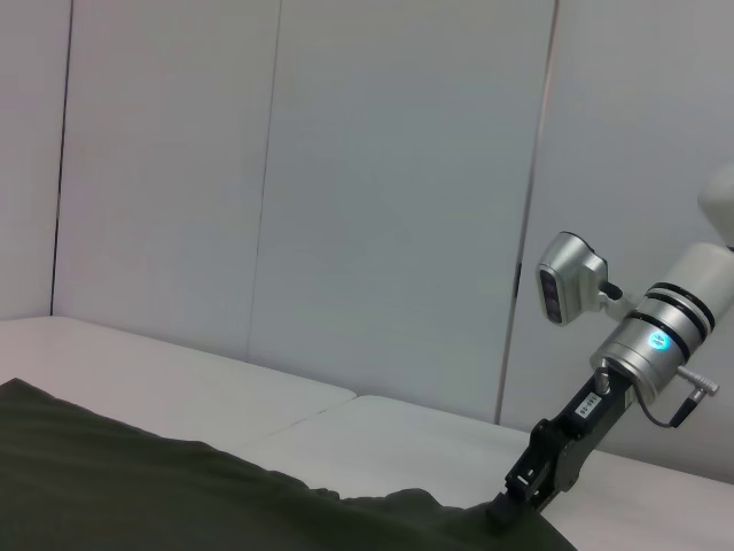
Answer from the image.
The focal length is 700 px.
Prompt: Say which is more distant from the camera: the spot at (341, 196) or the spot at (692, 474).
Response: The spot at (341, 196)

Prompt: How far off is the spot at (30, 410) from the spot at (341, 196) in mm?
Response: 447 mm

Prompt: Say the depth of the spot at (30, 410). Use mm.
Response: 699 mm

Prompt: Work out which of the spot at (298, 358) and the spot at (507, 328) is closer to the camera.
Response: The spot at (507, 328)

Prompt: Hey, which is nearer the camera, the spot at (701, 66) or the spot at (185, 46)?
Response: The spot at (701, 66)

